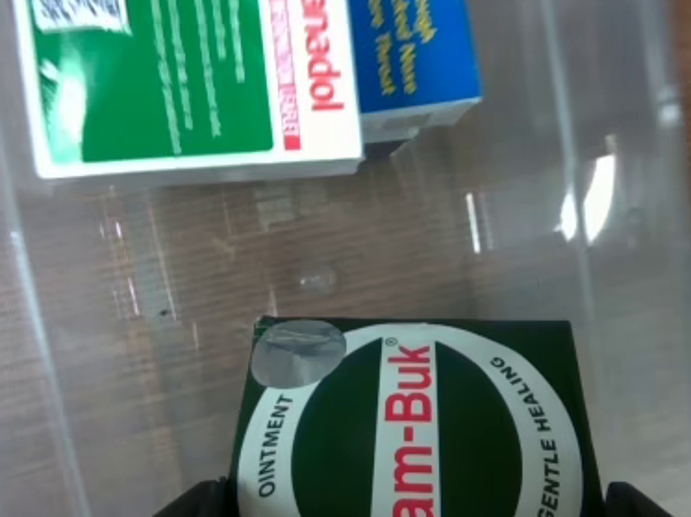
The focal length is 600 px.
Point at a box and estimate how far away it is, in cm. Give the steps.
Pixel: (186, 58)
Edges: (23, 72), (352, 72)
Size in the image = 352 − 23 = 329 px
True size ≈ 4.9 cm
Distance = focal length × true size ÷ size in the image = 600 × 4.9 ÷ 329 = 8.9 cm
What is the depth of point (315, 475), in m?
0.086
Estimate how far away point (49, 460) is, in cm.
18.4
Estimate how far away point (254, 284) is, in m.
0.195
